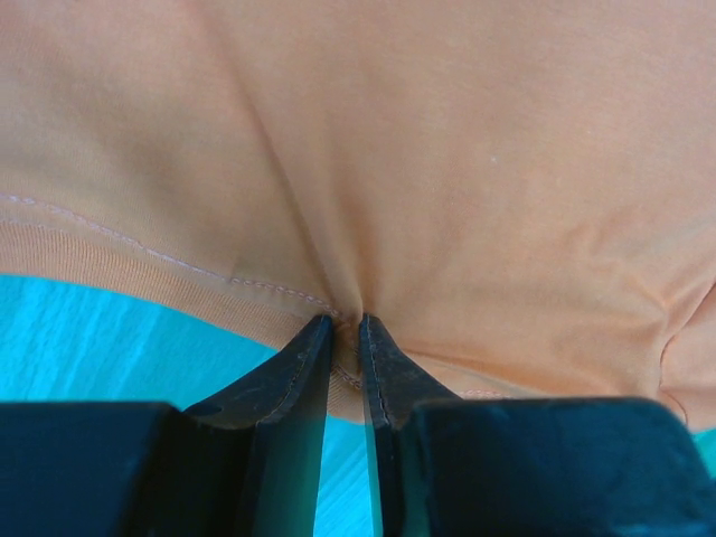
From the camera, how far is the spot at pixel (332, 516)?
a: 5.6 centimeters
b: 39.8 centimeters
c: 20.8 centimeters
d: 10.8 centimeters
c: 20.8 centimeters
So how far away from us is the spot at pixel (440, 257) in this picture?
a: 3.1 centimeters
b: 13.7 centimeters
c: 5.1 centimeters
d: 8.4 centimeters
b: 13.7 centimeters
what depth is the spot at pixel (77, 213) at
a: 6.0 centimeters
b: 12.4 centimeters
b: 12.4 centimeters
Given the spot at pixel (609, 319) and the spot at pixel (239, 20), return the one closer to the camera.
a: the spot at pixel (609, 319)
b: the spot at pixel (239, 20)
b: the spot at pixel (239, 20)
